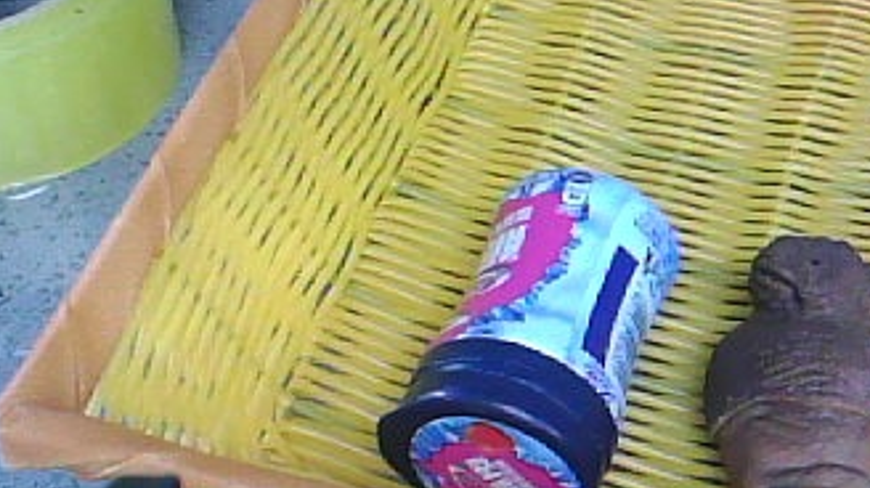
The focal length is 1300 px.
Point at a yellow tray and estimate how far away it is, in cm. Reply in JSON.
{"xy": [486, 11], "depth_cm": 42.7}
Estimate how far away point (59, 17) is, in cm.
36.8
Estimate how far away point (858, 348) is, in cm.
30.6
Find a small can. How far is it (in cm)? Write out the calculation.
Position in the image: (502, 428)
Opposite edges: (461, 302), (625, 394)
Size in the image = sqrt((625 - 461)^2 + (394 - 302)^2) = 188 px
Actual size ≈ 4.2 cm
Distance = focal length * actual size / size in the image = 1300 * 4.2 / 188 = 29.0 cm
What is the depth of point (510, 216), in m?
0.32
